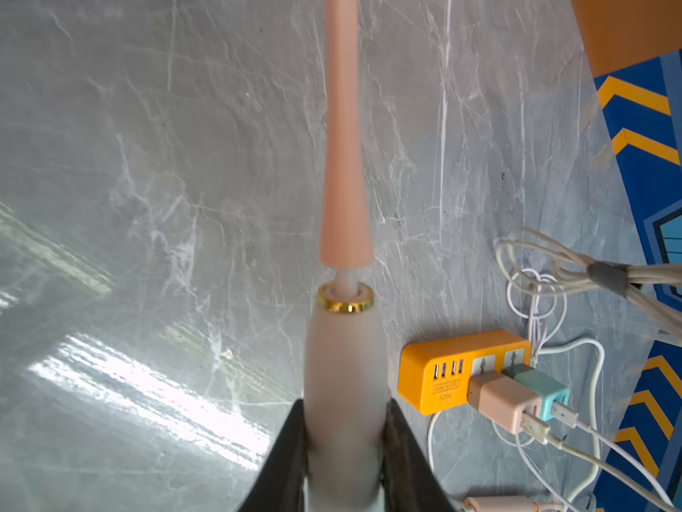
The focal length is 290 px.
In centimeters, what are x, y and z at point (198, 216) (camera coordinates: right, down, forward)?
(-8.8, -2.3, 17.9)

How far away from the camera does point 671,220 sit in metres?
0.47

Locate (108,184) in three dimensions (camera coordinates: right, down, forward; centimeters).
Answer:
(-12.6, -3.7, 15.8)

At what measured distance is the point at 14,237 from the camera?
144 mm

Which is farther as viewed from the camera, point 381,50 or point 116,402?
point 381,50

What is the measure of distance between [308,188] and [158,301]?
117mm

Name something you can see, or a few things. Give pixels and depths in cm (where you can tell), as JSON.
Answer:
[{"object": "pink adapter", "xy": [502, 401], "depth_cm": 24.2}, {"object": "teal adapter", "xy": [542, 391], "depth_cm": 26.2}, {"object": "white-handled electric toothbrush", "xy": [340, 350]}, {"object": "grey marbled desk", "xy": [123, 221], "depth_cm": 16.3}]

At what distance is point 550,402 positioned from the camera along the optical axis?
0.26 meters

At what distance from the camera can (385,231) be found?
24.5cm

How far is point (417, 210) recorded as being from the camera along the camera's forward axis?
0.26 metres

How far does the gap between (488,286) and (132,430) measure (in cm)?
33.0

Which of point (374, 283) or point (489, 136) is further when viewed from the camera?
point (489, 136)

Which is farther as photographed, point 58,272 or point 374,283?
point 374,283

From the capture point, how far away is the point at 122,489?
7.06 inches

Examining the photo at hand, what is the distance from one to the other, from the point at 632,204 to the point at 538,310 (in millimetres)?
323

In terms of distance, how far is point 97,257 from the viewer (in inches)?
6.27

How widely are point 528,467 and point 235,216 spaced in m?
0.50

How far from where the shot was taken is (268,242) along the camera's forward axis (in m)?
0.20
